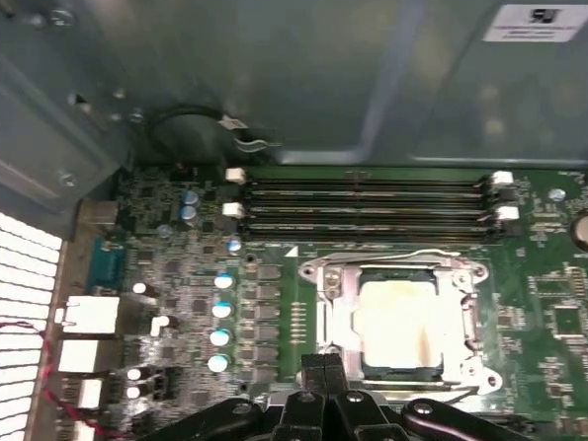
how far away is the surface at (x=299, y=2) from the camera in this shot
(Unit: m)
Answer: It's 0.125 metres away.
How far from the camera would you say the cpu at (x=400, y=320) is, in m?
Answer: 0.199 metres or so.
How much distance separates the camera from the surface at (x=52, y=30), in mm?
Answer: 128 millimetres from the camera.
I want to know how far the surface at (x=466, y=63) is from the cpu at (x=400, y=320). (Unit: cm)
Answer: Just about 12.3 centimetres.
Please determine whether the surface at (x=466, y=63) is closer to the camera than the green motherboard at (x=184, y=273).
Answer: yes
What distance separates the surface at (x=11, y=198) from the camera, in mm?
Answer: Roughly 150 millimetres.
